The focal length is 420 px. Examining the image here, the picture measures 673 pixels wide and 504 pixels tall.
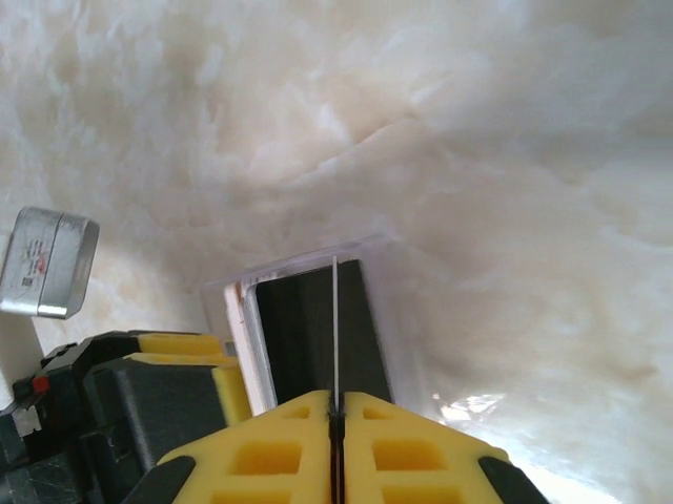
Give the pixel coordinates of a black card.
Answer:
[310, 337]

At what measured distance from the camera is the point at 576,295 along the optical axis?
152mm

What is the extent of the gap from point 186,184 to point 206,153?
26 mm

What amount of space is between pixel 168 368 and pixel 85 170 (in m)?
0.224

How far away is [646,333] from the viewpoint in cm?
14.2

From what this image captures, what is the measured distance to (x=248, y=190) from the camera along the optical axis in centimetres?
22.8

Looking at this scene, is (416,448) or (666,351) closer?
(416,448)

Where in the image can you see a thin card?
(334, 315)

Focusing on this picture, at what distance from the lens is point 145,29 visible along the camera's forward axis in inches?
10.08

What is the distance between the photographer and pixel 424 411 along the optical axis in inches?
7.49

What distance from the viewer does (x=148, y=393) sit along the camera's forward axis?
0.158m

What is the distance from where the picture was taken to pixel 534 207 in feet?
0.509

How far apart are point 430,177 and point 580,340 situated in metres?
0.085

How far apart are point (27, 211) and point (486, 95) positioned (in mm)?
185

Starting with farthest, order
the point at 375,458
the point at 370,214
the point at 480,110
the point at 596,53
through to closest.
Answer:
1. the point at 370,214
2. the point at 480,110
3. the point at 596,53
4. the point at 375,458

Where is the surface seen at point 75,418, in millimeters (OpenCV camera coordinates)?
(-102, 63, 159)

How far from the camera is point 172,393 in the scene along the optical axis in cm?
16.1

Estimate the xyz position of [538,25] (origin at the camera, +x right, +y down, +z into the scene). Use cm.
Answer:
(7.2, -8.3, 14.6)

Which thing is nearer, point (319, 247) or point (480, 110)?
point (480, 110)
